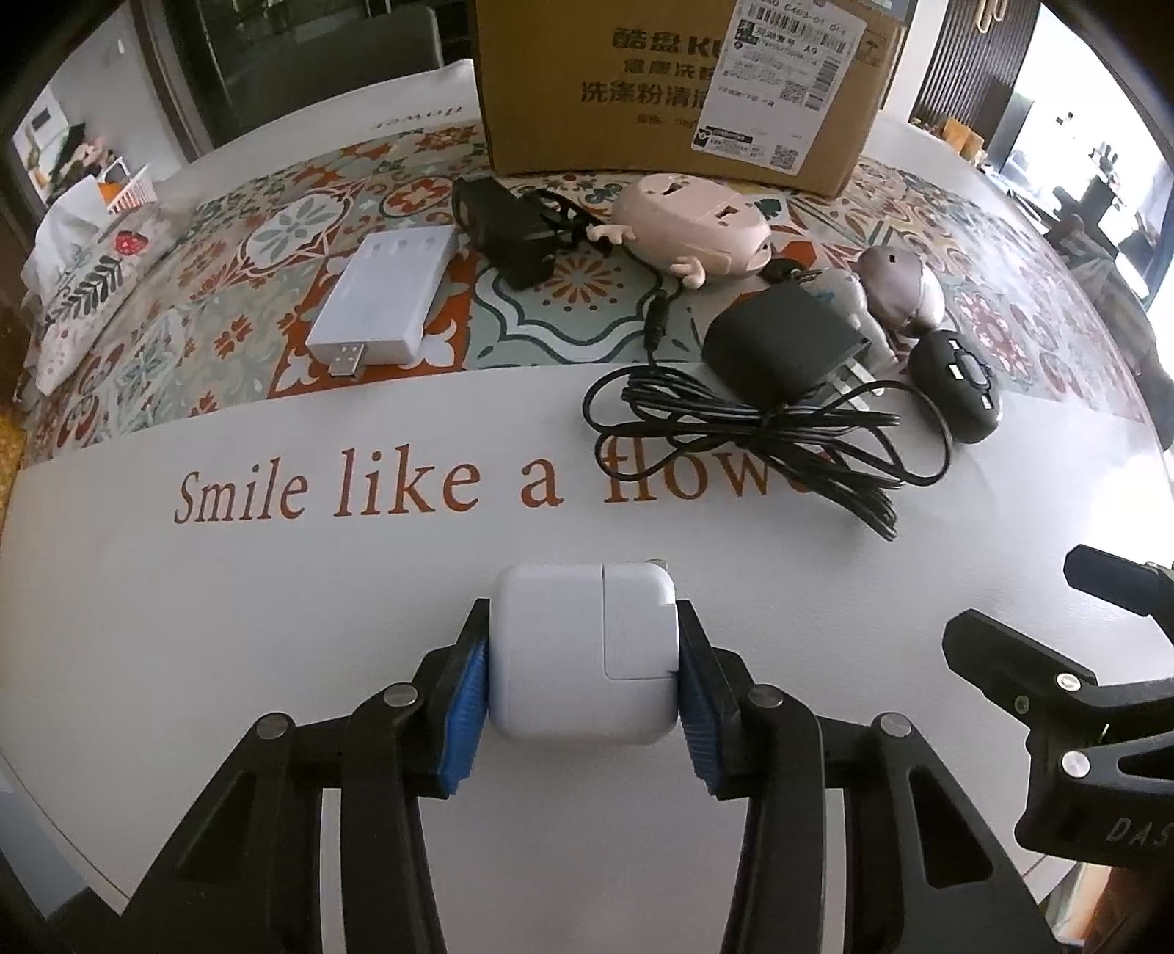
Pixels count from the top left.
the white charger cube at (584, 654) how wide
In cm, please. 4.2 centimeters.
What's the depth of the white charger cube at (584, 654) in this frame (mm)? 96 millimeters.
